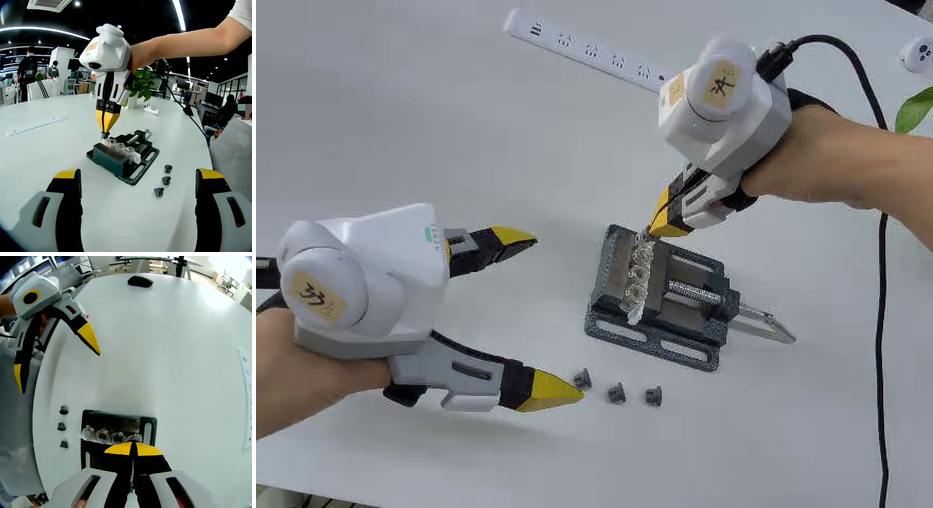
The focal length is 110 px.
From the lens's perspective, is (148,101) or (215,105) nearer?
(148,101)

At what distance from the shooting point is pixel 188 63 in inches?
159.47

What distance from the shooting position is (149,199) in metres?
0.16

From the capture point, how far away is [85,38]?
3021 mm

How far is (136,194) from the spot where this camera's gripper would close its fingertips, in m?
0.09

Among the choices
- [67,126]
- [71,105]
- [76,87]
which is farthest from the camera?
[76,87]

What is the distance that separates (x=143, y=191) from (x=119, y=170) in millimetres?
60

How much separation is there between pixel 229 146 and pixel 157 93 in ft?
6.20

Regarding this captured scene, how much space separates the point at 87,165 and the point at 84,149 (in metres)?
0.06

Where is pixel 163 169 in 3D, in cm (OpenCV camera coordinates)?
(8.6, 10.4, 23.4)

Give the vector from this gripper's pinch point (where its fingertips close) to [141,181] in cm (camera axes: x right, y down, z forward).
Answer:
(1.5, 5.7, 8.2)

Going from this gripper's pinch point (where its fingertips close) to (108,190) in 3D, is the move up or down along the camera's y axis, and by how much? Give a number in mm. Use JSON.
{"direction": "down", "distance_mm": 60}

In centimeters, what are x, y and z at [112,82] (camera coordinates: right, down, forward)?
(-2.9, -8.6, 20.6)

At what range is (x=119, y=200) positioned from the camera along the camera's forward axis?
0.15 meters

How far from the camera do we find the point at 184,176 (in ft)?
0.70

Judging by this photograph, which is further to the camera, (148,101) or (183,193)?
(148,101)

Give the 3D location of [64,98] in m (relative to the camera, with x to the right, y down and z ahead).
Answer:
(-0.529, -0.225, 0.821)

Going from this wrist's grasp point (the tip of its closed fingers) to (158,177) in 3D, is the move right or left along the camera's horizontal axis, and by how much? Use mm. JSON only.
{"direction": "right", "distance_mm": 55}

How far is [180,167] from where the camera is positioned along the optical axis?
0.800 ft

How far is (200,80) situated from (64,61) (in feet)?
23.17

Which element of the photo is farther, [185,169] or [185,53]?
[185,169]

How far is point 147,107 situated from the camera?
2.353 ft

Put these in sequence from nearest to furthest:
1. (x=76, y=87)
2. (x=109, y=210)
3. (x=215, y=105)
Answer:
(x=109, y=210) → (x=215, y=105) → (x=76, y=87)

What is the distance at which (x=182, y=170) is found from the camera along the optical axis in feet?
0.76

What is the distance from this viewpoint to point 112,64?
15.7 cm

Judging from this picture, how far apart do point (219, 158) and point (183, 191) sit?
0.20m

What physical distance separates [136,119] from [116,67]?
1.359ft
